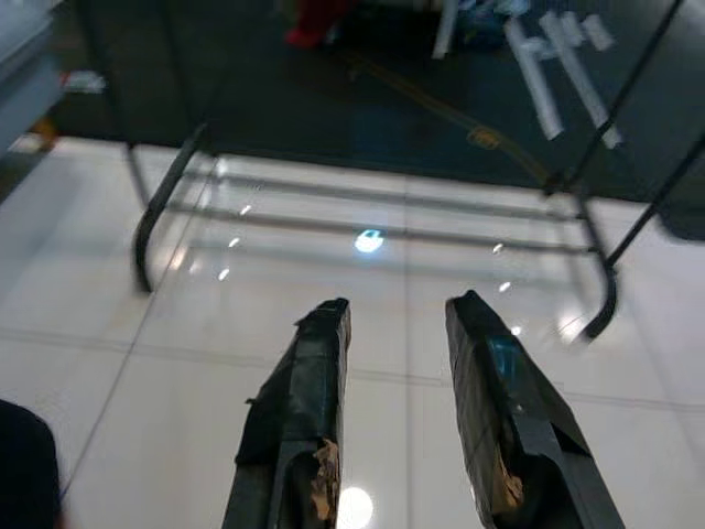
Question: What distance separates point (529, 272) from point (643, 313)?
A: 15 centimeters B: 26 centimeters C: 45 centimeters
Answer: B: 26 centimeters

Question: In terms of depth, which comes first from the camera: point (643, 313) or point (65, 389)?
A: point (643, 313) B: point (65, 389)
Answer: B: point (65, 389)

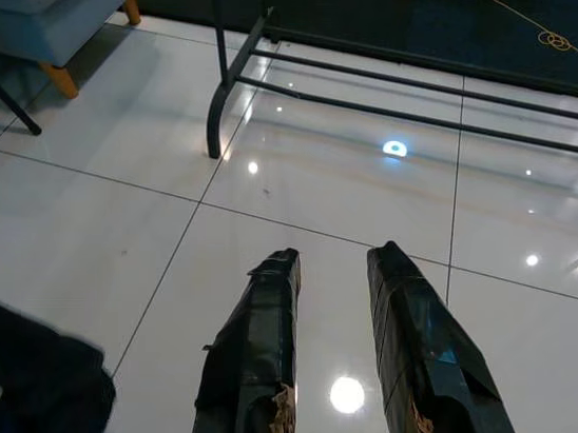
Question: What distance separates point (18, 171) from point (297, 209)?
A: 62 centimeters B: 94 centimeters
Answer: A: 62 centimeters

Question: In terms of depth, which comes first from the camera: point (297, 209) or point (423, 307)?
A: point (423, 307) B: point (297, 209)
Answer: A: point (423, 307)

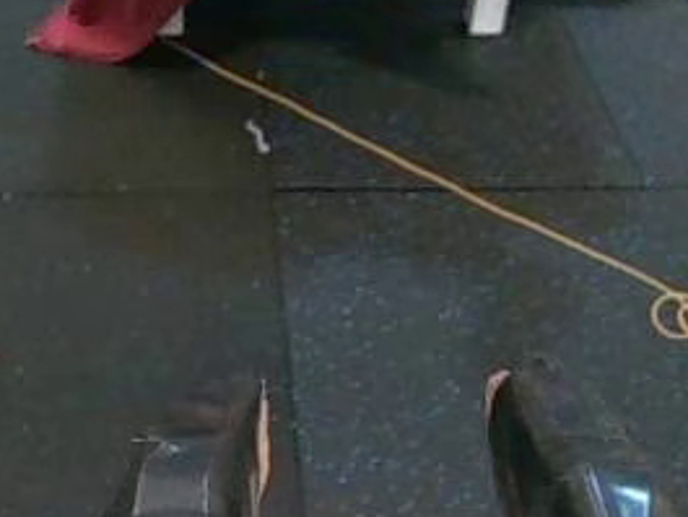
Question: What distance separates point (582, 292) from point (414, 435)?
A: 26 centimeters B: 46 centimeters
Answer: A: 26 centimeters

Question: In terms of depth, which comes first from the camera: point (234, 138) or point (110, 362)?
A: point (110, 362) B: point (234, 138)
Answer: A: point (110, 362)

